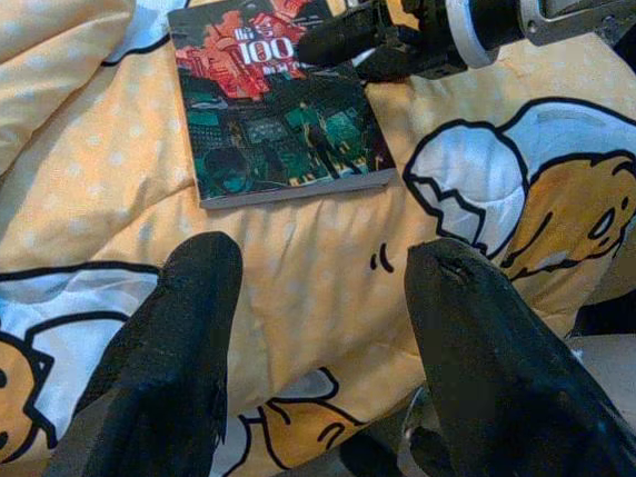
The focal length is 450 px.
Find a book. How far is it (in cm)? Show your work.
Pixel: (282, 128)
Opposite edges: (185, 112), (360, 83)
Size in the image = √((360 - 185)² + (112 - 83)²) = 177 px
Real size ≈ 13.4 cm
Depth = focal length · real size / size in the image = 450 · 13.4 / 177 = 34.1 cm
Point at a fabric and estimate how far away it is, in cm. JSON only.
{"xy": [60, 188], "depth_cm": 28.9}
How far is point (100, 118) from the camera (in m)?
0.32
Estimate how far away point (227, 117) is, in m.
0.33
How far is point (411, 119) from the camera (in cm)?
34.3
